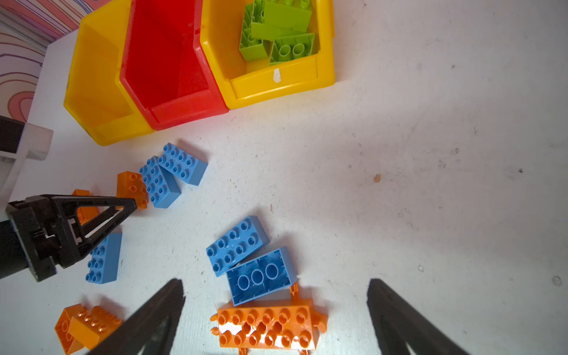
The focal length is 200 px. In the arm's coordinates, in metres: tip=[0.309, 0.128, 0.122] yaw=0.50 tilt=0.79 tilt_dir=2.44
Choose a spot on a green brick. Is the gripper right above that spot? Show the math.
Green brick: at (293, 47)
Spot straight below the gripper: (316, 262)
Error right in the picture ≈ -0.011 m
Error up in the picture ≈ 0.220 m
Picture right, in the arm's axes = (cos(yaw), sin(yaw)) = (cos(0.50), sin(0.50)) = (0.878, 0.479)
Picture up, in the arm's axes = (-sin(yaw), cos(yaw)) = (-0.479, 0.878)
Move = error right × picture right + error up × picture up = -0.011 × (0.878, 0.479) + 0.220 × (-0.479, 0.878) = (-0.115, 0.188) m
Target = tip + move = (0.309, 0.128) + (-0.115, 0.188) = (0.194, 0.316) m
Distance to move = √((-0.115)² + 0.188²) = 0.220 m
Lined up (within 0.02 m)? 0.220 ≥ 0.02, so no
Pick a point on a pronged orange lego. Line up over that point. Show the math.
Pronged orange lego: at (131, 188)
Spot straight below the gripper: (316, 262)
Error right in the picture ≈ -0.248 m
Error up in the picture ≈ 0.082 m
Picture right, in the arm's axes = (cos(yaw), sin(yaw)) = (cos(0.50), sin(0.50)) = (0.878, 0.479)
Picture up, in the arm's axes = (-sin(yaw), cos(yaw)) = (-0.479, 0.878)
Move = error right × picture right + error up × picture up = -0.248 × (0.878, 0.479) + 0.082 × (-0.479, 0.878) = (-0.257, -0.047) m
Target = tip + move = (0.309, 0.128) + (-0.257, -0.047) = (0.052, 0.081) m
Distance to move = √((-0.257)² + (-0.047)²) = 0.261 m
Lined up before the move (within 0.02 m)? 0.261 ≥ 0.02, so no
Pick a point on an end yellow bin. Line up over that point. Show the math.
End yellow bin: at (99, 104)
Spot straight below the gripper: (316, 262)
Error right in the picture ≈ -0.327 m
Error up in the picture ≈ 0.212 m
Picture right, in the arm's axes = (cos(yaw), sin(yaw)) = (cos(0.50), sin(0.50)) = (0.878, 0.479)
Picture up, in the arm's axes = (-sin(yaw), cos(yaw)) = (-0.479, 0.878)
Move = error right × picture right + error up × picture up = -0.327 × (0.878, 0.479) + 0.212 × (-0.479, 0.878) = (-0.389, 0.030) m
Target = tip + move = (0.309, 0.128) + (-0.389, 0.030) = (-0.080, 0.158) m
Distance to move = √((-0.389)² + 0.030²) = 0.390 m
Lined up before the move (within 0.02 m)? 0.390 ≥ 0.02, so no
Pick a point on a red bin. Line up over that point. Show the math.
Red bin: at (166, 75)
Spot straight below the gripper: (316, 262)
Error right in the picture ≈ -0.204 m
Error up in the picture ≈ 0.237 m
Picture right, in the arm's axes = (cos(yaw), sin(yaw)) = (cos(0.50), sin(0.50)) = (0.878, 0.479)
Picture up, in the arm's axes = (-sin(yaw), cos(yaw)) = (-0.479, 0.878)
Move = error right × picture right + error up × picture up = -0.204 × (0.878, 0.479) + 0.237 × (-0.479, 0.878) = (-0.293, 0.110) m
Target = tip + move = (0.309, 0.128) + (-0.293, 0.110) = (0.016, 0.238) m
Distance to move = √((-0.293)² + 0.110²) = 0.313 m
Lined up before the move (within 0.02 m)? 0.313 ≥ 0.02, so no
